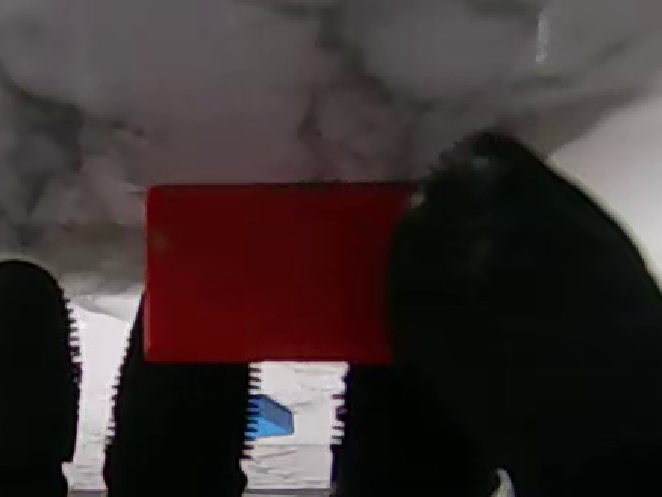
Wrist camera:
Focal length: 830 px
I want the one farther from the camera, the point at (126, 241) or the point at (17, 384).
The point at (126, 241) is the farther one.
Say the depth of the point at (391, 2). Answer in mm.
Roughly 72 millimeters.
Camera-to-point at (349, 138) range in mm?
Looks like 93 millimeters.
Please verify whether the lens is less than 50 millimeters from the point at (49, 415).
Nope.
How much distance lies between the point at (49, 415) and the point at (349, 138), point to point in mm?
They're about 47 millimeters apart.
Please tell me the depth of the point at (480, 20) as seen from the camera. Answer in mm.
Maybe 76 millimeters.
Is the point at (533, 25) in excess of 40 millimeters from the lens?
Yep.
Find the real distance, not the image one, between the point at (391, 2) and the point at (533, 25). Answer in mm.
13 millimeters
